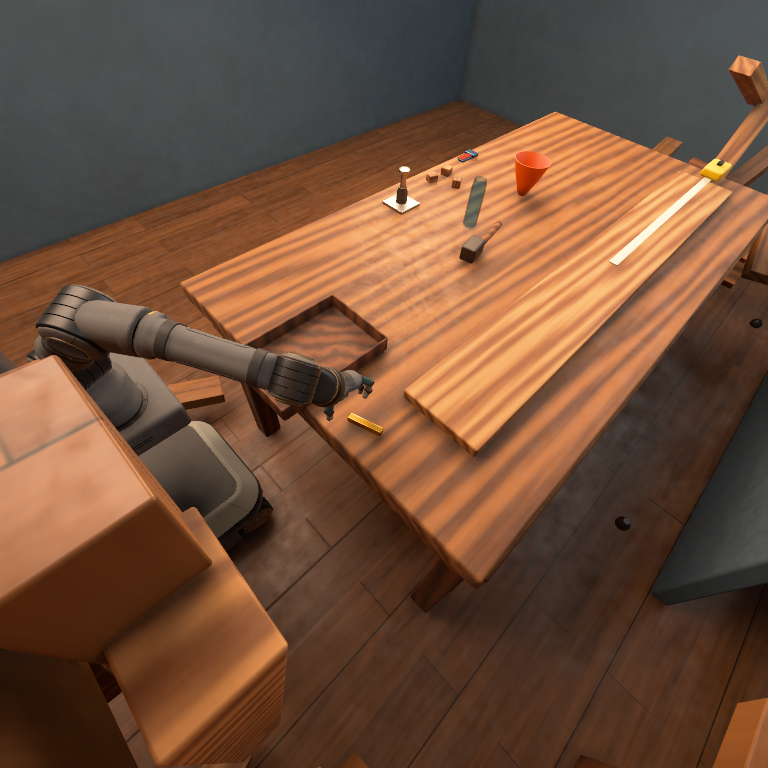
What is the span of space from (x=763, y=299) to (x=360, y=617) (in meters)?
2.77

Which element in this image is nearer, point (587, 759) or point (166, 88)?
point (587, 759)

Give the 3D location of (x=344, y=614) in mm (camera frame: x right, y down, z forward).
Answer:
(-124, 722, 1255)

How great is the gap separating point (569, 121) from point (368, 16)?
5.905 ft

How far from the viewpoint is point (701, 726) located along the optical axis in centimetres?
114.6

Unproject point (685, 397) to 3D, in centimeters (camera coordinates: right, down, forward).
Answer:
(139.1, 6.2, 185.0)

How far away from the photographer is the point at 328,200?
2.64 m

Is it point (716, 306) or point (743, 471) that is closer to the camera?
point (743, 471)

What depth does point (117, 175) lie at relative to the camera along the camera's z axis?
87.77 inches

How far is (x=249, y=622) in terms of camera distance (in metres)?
0.25

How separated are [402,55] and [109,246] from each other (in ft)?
8.39

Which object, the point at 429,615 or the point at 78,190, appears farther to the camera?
the point at 78,190

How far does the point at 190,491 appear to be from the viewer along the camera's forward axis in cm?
120.6

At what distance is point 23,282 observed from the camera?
2024 mm

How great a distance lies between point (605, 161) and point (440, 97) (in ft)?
8.69

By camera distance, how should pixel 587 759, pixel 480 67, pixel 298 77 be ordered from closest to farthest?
pixel 587 759 → pixel 298 77 → pixel 480 67

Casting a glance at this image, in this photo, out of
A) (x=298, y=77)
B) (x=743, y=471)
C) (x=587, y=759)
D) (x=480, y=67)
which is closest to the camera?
(x=587, y=759)

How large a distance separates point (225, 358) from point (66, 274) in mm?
2173

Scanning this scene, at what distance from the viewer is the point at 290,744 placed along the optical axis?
1071 millimetres

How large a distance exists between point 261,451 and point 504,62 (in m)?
3.77

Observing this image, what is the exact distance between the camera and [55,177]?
6.707ft

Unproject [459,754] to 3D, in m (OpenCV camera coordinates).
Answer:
(0.203, 0.998, 1.080)

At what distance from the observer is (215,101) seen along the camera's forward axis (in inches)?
92.55
